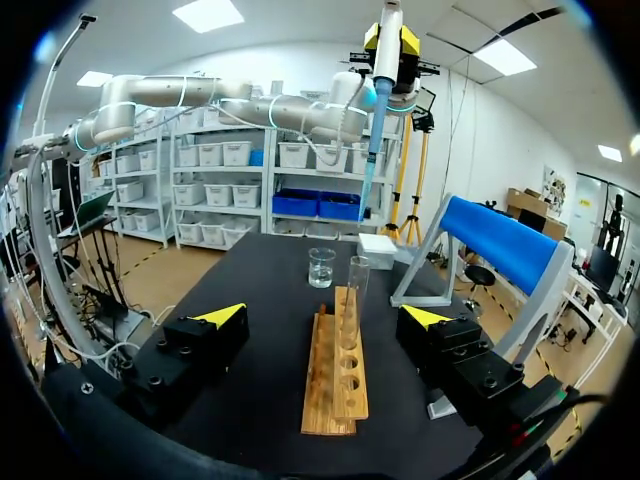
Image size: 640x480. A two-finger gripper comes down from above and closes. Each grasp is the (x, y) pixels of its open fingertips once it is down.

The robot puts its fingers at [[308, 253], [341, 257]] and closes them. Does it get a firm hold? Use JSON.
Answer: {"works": false, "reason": "misses"}

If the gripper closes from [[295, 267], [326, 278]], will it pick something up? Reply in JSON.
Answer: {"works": false, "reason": "misses"}

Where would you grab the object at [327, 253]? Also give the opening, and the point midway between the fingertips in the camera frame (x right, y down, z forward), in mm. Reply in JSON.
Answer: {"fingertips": [[304, 262], [337, 265]], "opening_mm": 82, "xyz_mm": [-8, 72, 515]}

